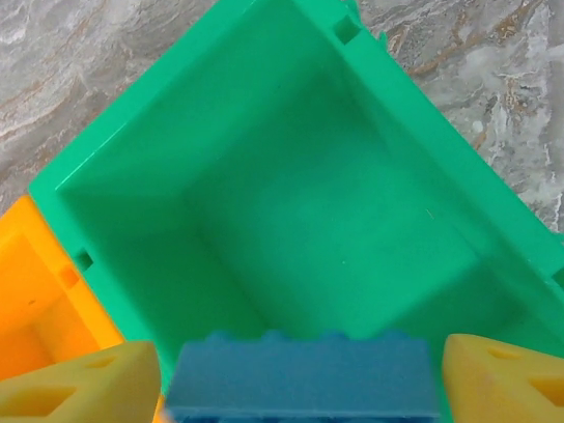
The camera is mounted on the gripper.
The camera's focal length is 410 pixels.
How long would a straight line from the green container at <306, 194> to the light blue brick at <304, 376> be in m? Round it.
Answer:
roughly 0.12 meters
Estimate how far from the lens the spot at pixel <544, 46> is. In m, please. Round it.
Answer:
roughly 0.17 meters
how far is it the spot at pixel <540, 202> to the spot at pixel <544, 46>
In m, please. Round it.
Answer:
roughly 0.07 meters
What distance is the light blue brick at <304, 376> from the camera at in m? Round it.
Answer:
roughly 0.09 meters
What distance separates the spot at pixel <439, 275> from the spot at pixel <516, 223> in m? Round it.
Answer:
roughly 0.08 meters
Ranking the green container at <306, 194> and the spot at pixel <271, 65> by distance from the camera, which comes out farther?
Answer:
the green container at <306, 194>
